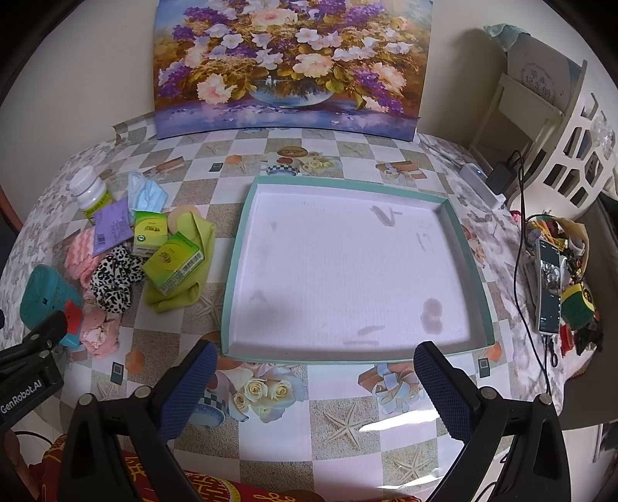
- What's the depth to the spot at (x=192, y=454), in cm? Just the number.
= 15.4
- Which is closer to where the photo was taken from, the spot at (x=396, y=426) or the spot at (x=359, y=229)?
= spot at (x=396, y=426)
- Can you tell if the spot at (x=374, y=197) is closer to the camera than the spot at (x=159, y=248)? True or false?
= False.
- Let me know the depth of the spot at (x=382, y=360). In cm, please. Just the number.
= 22.3
- quick q: the spot at (x=266, y=331) under 13 centimeters from the cam? True or false?
= False.
- How far is the spot at (x=192, y=454) to the spot at (x=266, y=331), in cm? Just the number.
= 15.3
- Distance from the spot at (x=396, y=426) to the spot at (x=159, y=248), in cm? Just the number.
= 31.9
- How far are the spot at (x=382, y=360) and the spot at (x=374, y=197) from each other, in cm? Just the number.
= 22.6
